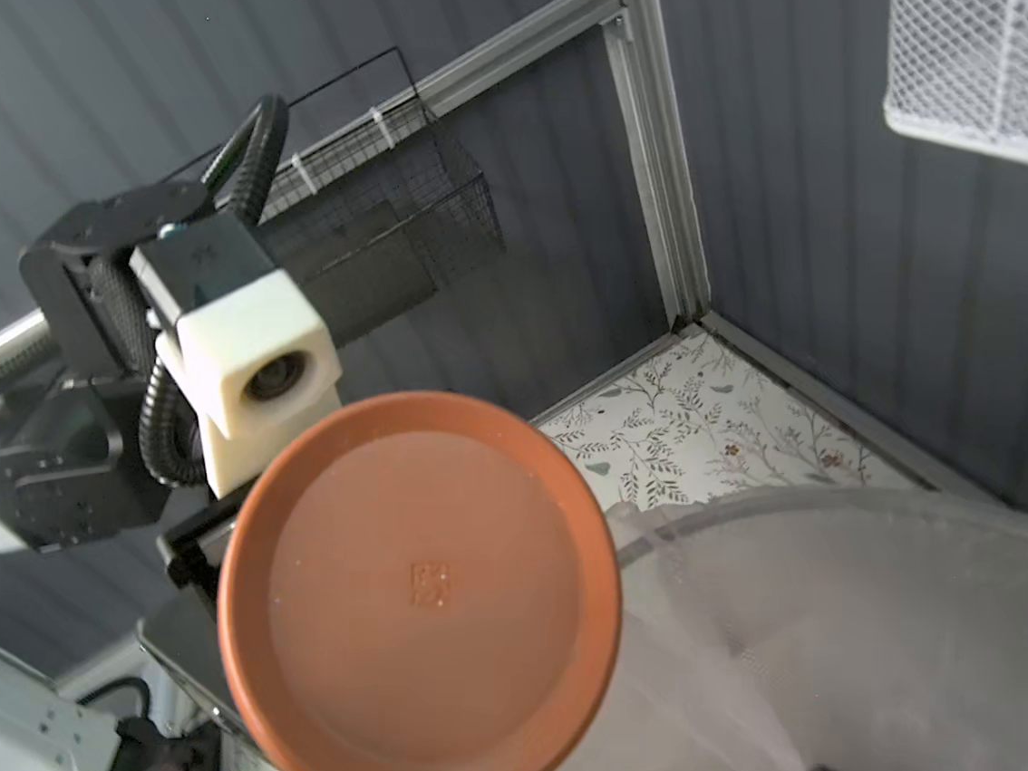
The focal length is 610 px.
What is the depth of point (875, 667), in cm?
28.6
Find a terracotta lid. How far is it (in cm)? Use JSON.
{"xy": [417, 611], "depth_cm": 11.8}
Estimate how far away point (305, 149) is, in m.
0.604
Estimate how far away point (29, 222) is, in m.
0.563
